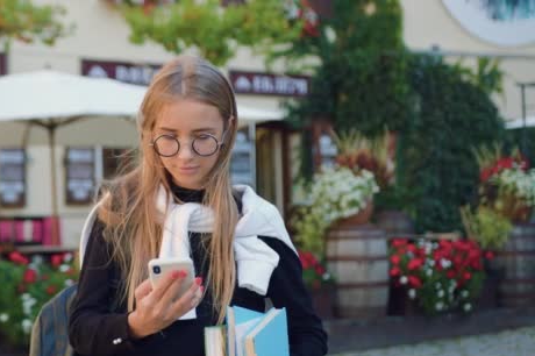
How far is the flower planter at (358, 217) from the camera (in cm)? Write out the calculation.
Endpoints: (336, 226), (373, 203)
Real size ~ 32.9 cm
Apparent size = sqrt((373 - 336)**2 + (226 - 203)**2) = 44 px
Focal length ~ 930 px
Depth = focal length * real size / apparent size = 930 * 32.9 / 44 = 695.4 cm
